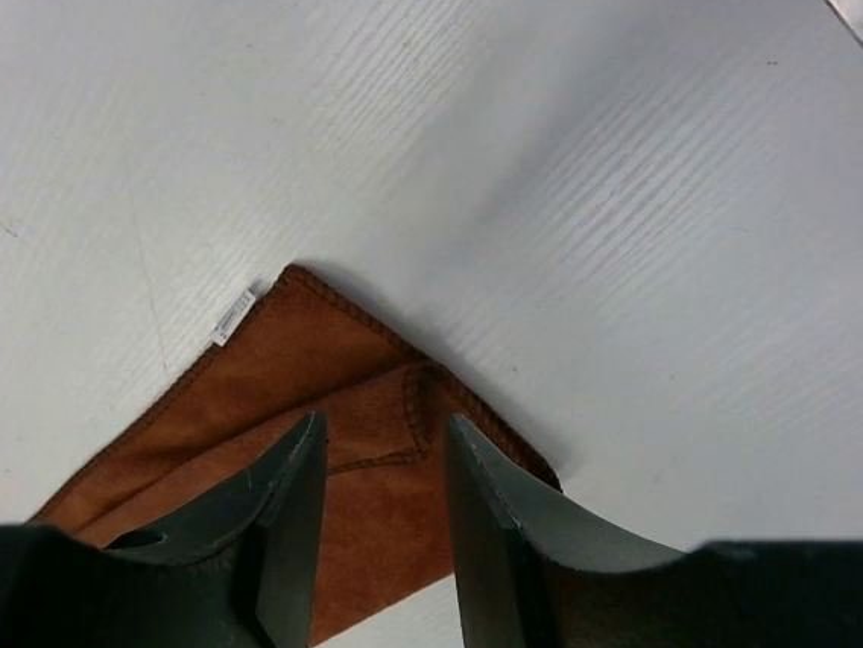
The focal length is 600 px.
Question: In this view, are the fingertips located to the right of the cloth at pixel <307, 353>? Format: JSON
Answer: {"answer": true}

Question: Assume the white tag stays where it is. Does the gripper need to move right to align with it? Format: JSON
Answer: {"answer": false}

